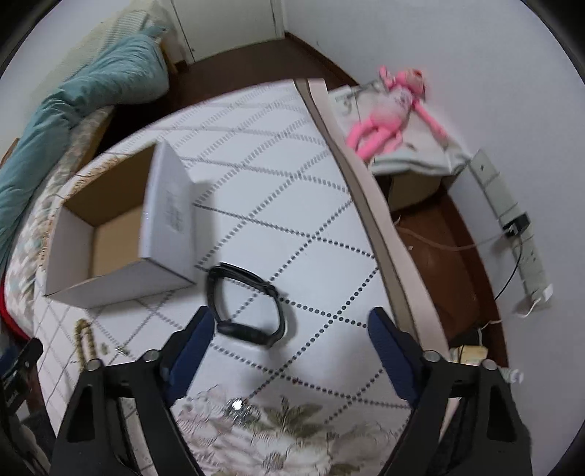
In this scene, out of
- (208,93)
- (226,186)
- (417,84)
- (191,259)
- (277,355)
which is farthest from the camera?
(208,93)

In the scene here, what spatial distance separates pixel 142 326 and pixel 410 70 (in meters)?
0.786

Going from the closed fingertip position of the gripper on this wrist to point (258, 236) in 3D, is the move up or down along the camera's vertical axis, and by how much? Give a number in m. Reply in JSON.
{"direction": "up", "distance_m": 0.046}

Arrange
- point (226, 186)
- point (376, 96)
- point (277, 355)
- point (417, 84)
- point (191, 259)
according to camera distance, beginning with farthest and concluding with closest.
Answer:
point (376, 96) > point (417, 84) > point (226, 186) > point (191, 259) > point (277, 355)

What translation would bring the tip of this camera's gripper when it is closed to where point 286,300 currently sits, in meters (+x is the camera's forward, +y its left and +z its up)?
(0.043, 0.004, -0.004)

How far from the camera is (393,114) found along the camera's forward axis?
0.512m

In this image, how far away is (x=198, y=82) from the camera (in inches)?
45.48

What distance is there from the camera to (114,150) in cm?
28.8

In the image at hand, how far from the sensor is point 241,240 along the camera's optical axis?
0.194m

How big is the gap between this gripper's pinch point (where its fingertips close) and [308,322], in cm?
4.2

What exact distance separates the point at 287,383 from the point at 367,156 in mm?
523

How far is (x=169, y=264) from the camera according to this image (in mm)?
143

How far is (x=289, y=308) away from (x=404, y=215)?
2.027ft

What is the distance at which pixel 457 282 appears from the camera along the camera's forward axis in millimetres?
555

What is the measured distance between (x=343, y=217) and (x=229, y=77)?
1479 millimetres

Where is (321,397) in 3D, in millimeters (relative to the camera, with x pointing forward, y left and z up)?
(142, -23, -111)

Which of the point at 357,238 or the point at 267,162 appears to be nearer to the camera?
the point at 357,238

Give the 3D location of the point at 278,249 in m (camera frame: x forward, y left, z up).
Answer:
(0.188, 0.009, -0.002)

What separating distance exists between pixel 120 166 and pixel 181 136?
0.407 ft

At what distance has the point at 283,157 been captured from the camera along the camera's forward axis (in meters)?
0.224

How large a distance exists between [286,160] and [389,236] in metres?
0.127

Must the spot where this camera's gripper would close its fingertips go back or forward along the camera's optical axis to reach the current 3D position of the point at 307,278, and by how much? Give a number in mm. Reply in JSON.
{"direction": "forward", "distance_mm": 47}

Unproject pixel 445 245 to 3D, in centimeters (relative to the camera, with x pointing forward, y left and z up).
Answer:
(59.8, -49.6, 0.7)

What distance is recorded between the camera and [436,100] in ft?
1.471

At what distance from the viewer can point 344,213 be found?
0.194 m

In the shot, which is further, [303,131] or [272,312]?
[303,131]

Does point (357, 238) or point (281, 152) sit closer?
point (357, 238)
